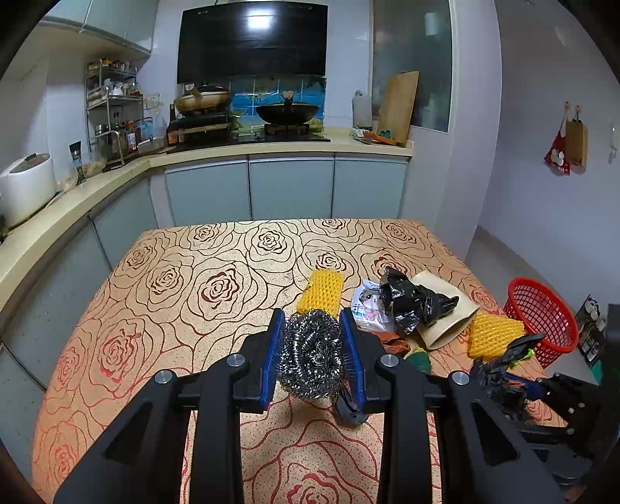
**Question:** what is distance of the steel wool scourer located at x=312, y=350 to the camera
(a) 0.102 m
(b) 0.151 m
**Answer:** a

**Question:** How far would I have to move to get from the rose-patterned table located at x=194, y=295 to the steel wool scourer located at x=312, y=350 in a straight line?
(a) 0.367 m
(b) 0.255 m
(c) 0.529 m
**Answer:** b

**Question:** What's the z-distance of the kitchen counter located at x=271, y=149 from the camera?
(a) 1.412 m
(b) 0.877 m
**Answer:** b

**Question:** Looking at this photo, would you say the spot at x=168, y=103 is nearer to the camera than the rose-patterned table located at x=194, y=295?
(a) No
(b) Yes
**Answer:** a

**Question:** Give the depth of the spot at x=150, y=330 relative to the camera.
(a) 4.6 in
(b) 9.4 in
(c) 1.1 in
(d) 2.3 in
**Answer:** b

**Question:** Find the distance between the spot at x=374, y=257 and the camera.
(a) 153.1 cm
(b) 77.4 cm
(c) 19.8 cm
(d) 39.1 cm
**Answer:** d

